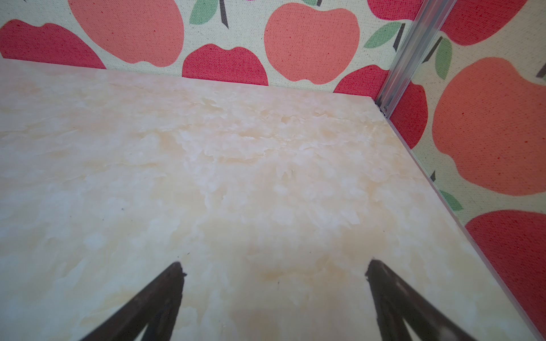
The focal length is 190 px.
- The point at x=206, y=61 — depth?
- 397 millimetres
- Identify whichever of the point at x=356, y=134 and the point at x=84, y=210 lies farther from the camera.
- the point at x=356, y=134
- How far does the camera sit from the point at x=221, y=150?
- 254 millimetres
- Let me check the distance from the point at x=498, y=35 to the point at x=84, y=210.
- 522 millimetres
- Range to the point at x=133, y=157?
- 229 millimetres
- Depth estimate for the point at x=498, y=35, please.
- 253 millimetres
